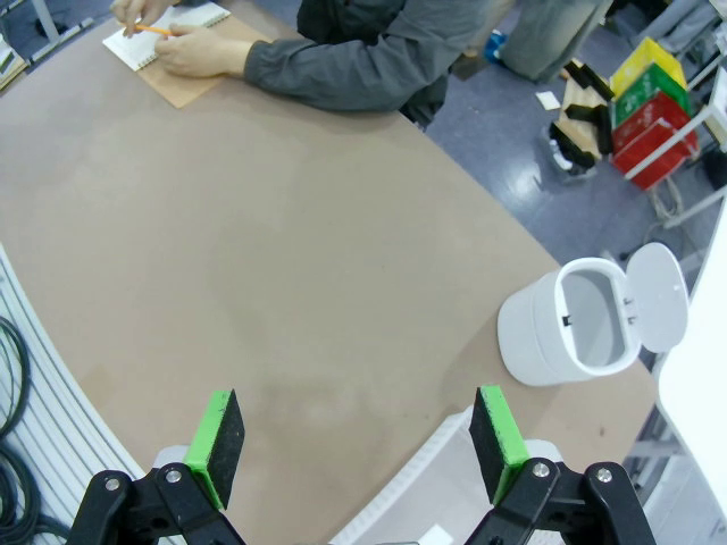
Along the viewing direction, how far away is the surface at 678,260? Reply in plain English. That's 70.9 inches.
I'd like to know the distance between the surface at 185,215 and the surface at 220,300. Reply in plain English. Somewhere around 5.0 inches.
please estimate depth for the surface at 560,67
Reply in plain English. The surface at 560,67 sits about 69.9 inches away.
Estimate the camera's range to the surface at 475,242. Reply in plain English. The depth is 21.7 inches.
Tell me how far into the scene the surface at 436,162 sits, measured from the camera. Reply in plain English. I'd say 22.9 inches.
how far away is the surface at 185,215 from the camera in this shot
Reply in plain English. Close to 19.5 inches.
